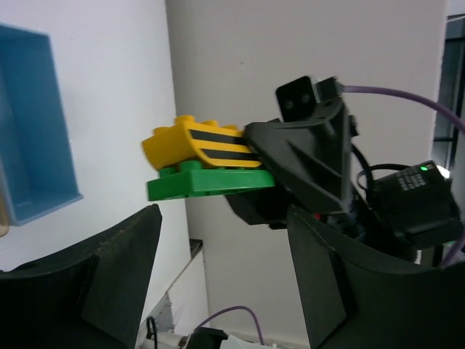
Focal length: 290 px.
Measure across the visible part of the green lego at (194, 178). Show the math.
Physical size ≈ 6.4 cm
Endpoints: (147, 183), (268, 172)
Apparent size = √((268 − 147)² + (183 − 172)²) = 121 px
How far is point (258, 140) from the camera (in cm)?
14.7
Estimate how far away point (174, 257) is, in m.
0.675
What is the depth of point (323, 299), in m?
0.088
